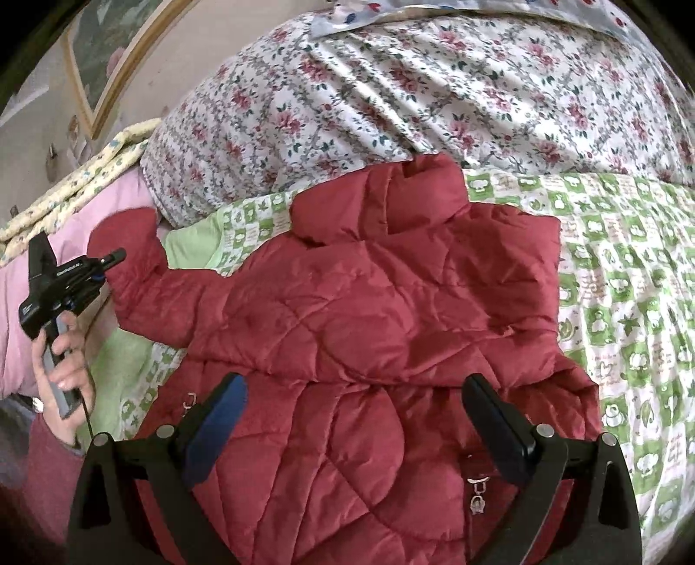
what depth is pixel (187, 159) at 0.47 m.
which one closer to camera, pixel (399, 169) or the red jacket at (369, 326)? The red jacket at (369, 326).
Estimate the distance from the camera to pixel (191, 171). 0.49 m.
How much farther into the scene does pixel (126, 270) lie than pixel (328, 458)? 0.07 m.
For this image, determine the depth of pixel (437, 204). 0.31 m.
